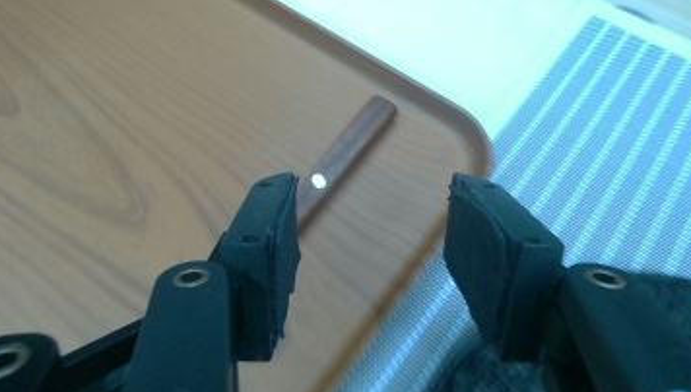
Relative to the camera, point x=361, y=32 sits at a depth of 27 cm.
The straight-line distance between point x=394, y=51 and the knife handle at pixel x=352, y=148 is 8 cm.
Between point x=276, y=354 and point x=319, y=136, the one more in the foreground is point x=276, y=354.
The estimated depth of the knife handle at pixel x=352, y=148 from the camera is 22 cm.
